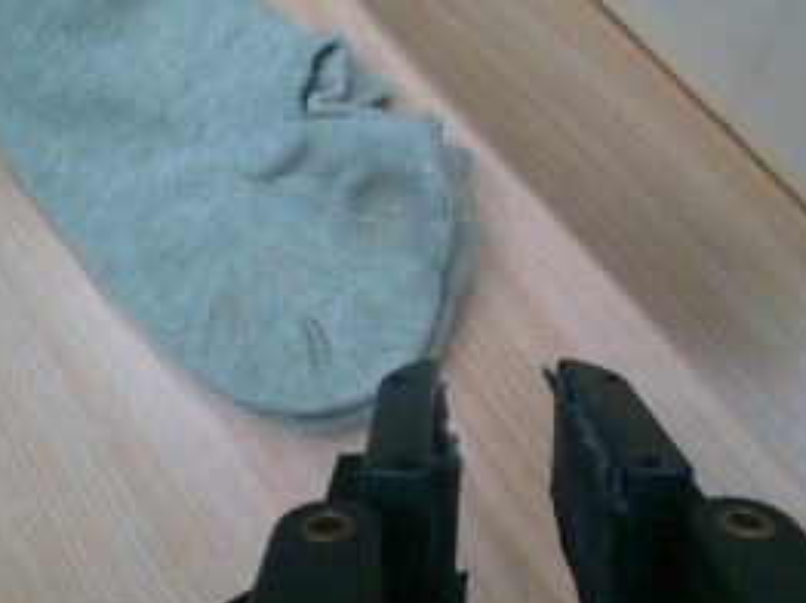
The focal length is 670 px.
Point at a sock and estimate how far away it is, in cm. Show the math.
Position in the image: (250, 201)
Opposite edges: (101, 281), (342, 40)
Apparent span = sqrt((342 - 101)**2 + (281 - 40)**2) = 341 px
Real span ~ 8.6 cm
Depth = focal length * real span / apparent span = 670 * 8.6 / 341 = 16.9 cm
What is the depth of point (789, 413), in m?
0.146
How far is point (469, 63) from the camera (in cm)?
16.9
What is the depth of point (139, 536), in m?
0.159
